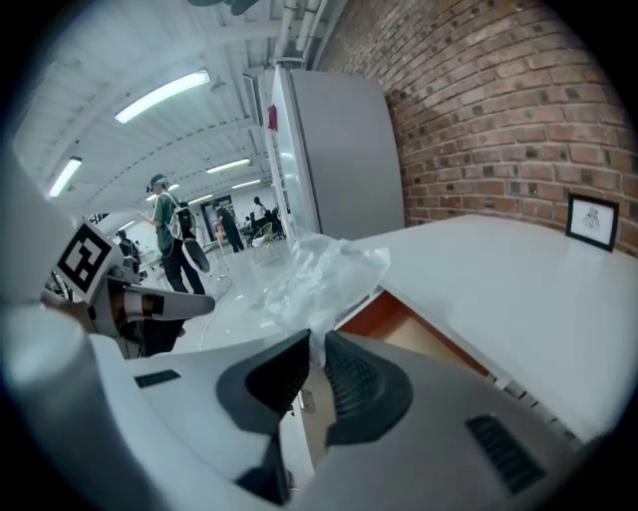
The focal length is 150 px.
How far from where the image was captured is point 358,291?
11.5cm

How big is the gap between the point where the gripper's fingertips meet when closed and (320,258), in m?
0.062

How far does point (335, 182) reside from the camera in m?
0.596

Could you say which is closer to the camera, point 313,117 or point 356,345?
point 356,345

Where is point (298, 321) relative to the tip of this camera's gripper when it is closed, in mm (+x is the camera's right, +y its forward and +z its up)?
(-12, 14, -2)

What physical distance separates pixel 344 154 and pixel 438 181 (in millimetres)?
461

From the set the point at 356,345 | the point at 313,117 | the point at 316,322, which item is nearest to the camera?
the point at 356,345

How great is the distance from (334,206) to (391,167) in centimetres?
39.3

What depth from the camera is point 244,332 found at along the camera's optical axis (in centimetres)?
117.6

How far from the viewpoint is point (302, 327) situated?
0.382 feet

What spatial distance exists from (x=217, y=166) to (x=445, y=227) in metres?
4.810

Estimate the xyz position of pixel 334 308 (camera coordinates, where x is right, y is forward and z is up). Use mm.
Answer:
(11, 115, -41)

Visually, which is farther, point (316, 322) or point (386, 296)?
point (386, 296)

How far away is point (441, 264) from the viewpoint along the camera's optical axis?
18.9cm

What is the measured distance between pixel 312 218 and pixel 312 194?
98 mm

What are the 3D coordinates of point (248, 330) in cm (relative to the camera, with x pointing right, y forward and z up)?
(-64.8, 120.0, -66.3)

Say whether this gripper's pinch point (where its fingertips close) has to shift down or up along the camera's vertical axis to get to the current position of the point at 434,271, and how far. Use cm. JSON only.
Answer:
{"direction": "up", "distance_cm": 3.3}

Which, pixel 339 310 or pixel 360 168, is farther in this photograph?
pixel 360 168

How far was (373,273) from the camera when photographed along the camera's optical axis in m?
0.117

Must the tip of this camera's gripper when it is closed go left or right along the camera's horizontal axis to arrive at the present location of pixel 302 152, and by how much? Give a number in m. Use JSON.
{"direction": "left", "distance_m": 0.064}

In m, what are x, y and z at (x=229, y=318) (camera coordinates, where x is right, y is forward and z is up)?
(-0.952, 1.371, -0.646)

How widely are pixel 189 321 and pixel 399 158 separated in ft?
7.899

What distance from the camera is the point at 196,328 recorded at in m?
1.193

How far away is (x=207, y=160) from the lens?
313.3 centimetres

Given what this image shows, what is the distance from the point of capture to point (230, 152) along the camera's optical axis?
319.8cm

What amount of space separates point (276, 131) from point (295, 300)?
955 mm

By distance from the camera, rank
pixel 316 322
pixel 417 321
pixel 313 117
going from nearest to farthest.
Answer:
pixel 316 322 < pixel 417 321 < pixel 313 117
